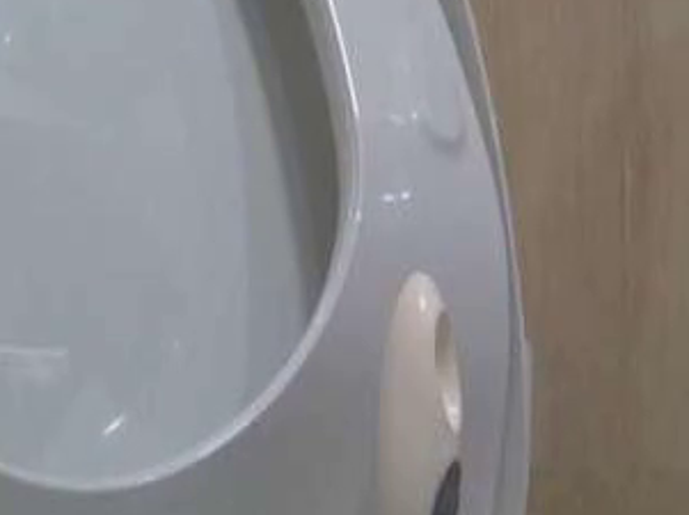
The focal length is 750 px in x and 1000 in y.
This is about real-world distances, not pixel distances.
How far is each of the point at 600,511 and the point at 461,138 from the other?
368 mm

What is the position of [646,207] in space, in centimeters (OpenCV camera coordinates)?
(24.9, -3.1, 61.1)

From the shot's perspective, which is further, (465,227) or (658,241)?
(658,241)

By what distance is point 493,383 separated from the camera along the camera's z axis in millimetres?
308

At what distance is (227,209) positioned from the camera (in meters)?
0.333

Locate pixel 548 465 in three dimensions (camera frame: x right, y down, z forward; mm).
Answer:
(183, 142, 657)

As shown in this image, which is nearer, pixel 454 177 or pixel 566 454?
pixel 454 177

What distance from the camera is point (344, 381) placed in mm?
258

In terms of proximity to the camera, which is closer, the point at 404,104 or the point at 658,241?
the point at 404,104

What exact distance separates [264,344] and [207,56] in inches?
4.13

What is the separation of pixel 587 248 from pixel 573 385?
9.2cm

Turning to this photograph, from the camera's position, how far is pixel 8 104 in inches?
11.63

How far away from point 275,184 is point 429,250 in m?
0.075

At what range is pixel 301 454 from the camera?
0.239 m

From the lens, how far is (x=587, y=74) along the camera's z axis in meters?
0.680

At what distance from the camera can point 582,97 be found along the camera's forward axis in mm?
679

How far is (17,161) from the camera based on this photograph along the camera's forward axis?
28.9cm

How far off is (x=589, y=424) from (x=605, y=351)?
1.94 inches

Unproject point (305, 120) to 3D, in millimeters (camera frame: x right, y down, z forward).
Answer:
(-17, -44, 336)

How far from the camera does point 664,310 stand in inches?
23.04

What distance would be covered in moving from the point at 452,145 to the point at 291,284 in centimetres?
8.5
